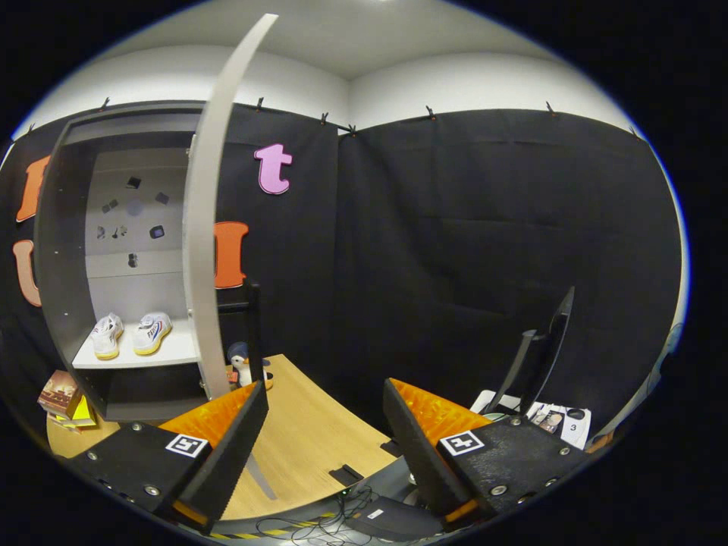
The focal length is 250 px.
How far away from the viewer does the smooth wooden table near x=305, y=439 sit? 44.1 cm.
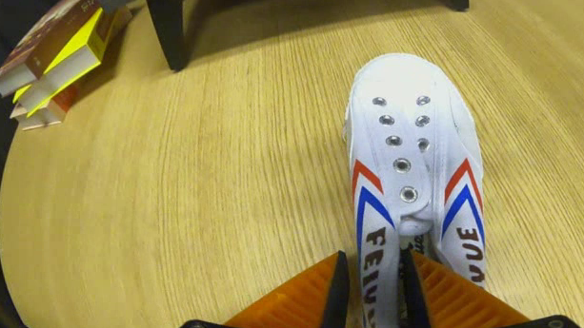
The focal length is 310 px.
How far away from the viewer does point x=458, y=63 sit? 21.4 cm.
